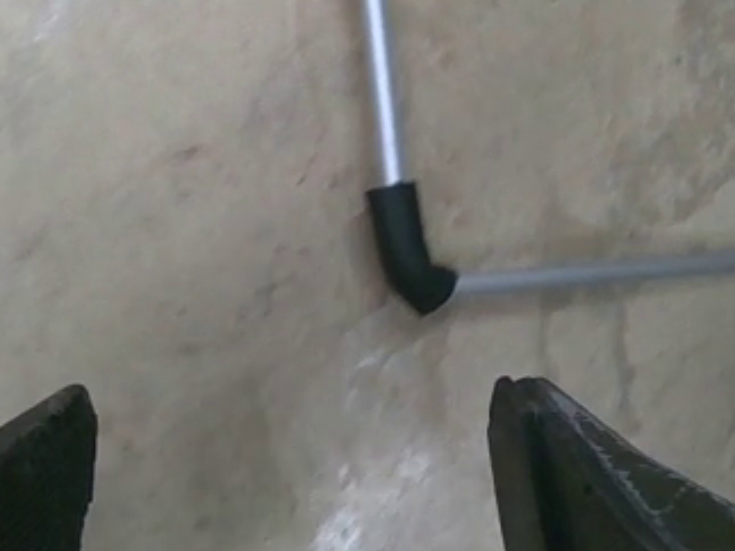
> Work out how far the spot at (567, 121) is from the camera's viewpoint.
approx. 21.5 centimeters
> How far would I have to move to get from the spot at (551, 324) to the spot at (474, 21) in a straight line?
approx. 6.7 centimeters
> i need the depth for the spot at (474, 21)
approx. 20.8 centimeters
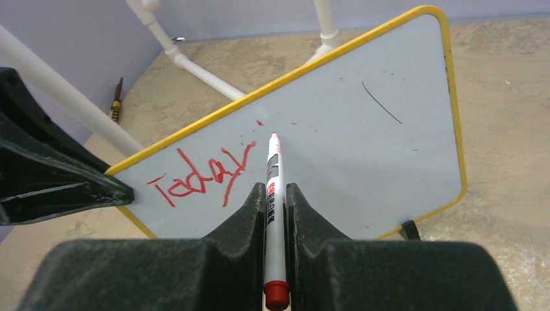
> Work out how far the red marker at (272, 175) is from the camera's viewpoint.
approx. 16.4 centimeters
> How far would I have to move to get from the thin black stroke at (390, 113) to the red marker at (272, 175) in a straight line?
approx. 12.8 centimeters
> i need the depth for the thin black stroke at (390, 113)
approx. 23.4 centimeters
